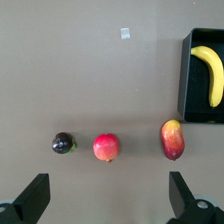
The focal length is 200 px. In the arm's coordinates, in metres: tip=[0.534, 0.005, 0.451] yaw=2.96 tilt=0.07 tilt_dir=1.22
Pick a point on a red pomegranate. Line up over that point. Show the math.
Red pomegranate: at (107, 147)
Where the gripper would land: (121, 97)
Offset right in the picture ≈ -0.043 m
Offset up in the picture ≈ -0.133 m
Picture right, in the arm's axes = (cos(yaw), sin(yaw)) = (cos(2.96), sin(2.96)) = (-0.984, 0.181)
Picture up, in the arm's axes = (-sin(yaw), cos(yaw)) = (-0.181, -0.984)
Move = offset right × picture right + offset up × picture up = -0.043 × (-0.984, 0.181) + (-0.133) × (-0.181, -0.984) = (0.066, 0.123) m
New position = tip + move = (0.534, 0.005) + (0.066, 0.123) = (0.600, 0.128) m
Distance to move = √(0.066² + 0.123²) = 0.140 m
Lined up before moving (within 0.02 m)? 0.140 ≥ 0.02, so no
